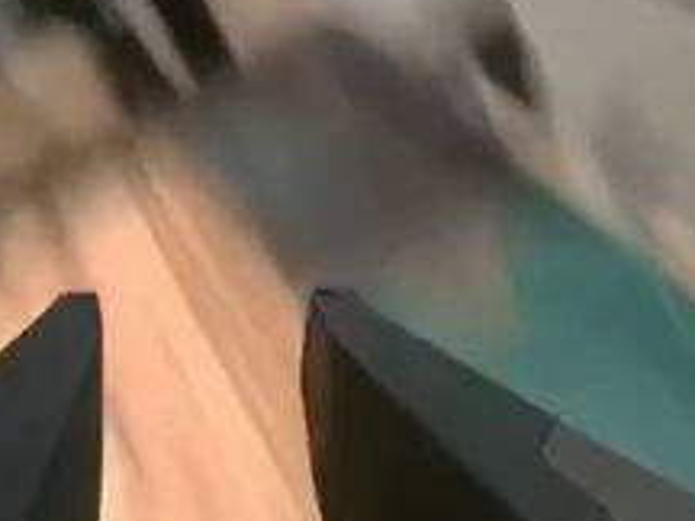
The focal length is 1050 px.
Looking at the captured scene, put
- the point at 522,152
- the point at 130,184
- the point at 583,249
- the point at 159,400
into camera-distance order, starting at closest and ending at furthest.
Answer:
the point at 583,249 < the point at 159,400 < the point at 522,152 < the point at 130,184

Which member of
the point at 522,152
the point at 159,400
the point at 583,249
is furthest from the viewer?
the point at 522,152

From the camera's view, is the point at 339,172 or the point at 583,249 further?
the point at 339,172

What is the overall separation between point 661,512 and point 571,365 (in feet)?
1.41

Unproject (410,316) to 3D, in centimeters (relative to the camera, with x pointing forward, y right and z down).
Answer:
(54.2, 2.8, 2.7)

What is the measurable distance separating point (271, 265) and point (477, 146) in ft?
0.44

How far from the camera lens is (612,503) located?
70mm

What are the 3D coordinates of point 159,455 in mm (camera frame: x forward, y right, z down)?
(520, -94, 97)

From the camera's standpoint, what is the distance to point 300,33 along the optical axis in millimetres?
730

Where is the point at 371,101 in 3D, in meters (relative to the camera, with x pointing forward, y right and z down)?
(0.696, 0.013, -0.105)

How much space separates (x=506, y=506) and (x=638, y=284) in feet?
1.34

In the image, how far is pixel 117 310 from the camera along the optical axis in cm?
60.6

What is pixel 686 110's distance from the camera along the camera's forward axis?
190.3cm

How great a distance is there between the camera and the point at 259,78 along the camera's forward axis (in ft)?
2.45

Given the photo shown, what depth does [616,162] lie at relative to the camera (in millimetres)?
1850

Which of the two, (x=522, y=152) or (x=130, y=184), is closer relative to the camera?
(x=522, y=152)

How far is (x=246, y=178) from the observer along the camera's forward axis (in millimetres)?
670

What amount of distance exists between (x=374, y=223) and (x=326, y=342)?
19.85 inches

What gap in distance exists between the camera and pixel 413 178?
618 mm

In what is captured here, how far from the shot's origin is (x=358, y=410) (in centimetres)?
9.2

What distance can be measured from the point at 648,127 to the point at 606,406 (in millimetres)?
1500

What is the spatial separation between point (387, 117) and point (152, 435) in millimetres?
261

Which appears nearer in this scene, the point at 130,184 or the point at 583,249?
the point at 583,249
